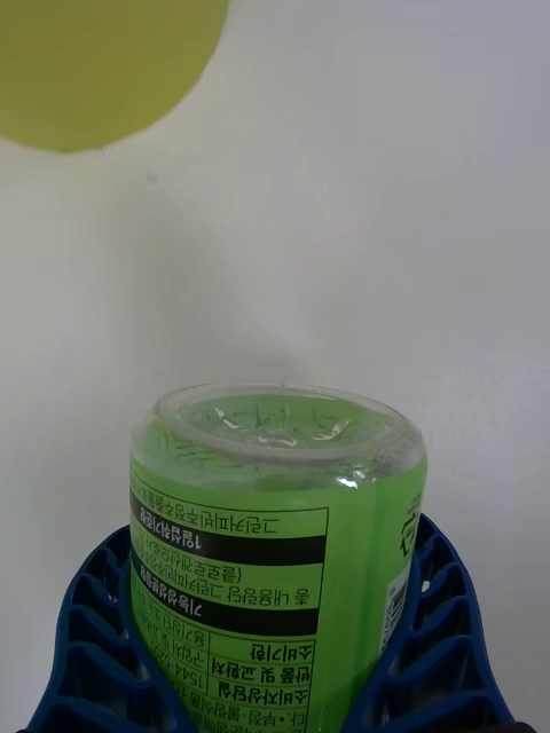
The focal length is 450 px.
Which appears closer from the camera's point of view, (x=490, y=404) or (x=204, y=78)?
(x=490, y=404)

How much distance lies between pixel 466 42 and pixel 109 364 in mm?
220

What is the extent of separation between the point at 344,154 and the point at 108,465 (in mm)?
182

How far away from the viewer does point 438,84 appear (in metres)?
0.201

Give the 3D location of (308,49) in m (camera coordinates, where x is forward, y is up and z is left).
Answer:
(0.211, 0.151, -0.017)

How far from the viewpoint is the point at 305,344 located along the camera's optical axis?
7.92 inches

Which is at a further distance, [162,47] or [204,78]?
[204,78]

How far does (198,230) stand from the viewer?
21.3 centimetres

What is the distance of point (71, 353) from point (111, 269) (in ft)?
0.149

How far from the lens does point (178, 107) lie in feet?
0.711

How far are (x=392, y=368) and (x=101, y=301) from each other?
5.54 inches

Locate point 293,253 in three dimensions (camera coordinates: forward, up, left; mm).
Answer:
(206, 53, -10)

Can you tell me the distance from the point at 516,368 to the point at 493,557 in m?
0.078

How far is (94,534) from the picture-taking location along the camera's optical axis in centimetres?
21.2

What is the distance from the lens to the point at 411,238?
197 mm

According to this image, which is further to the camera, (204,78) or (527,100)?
(204,78)

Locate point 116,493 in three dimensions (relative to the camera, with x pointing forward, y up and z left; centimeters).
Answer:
(21.2, -5.9, 7.4)

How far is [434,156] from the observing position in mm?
198

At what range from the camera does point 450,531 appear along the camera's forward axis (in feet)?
0.605

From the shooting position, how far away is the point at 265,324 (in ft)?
0.673

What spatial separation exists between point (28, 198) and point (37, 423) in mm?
114
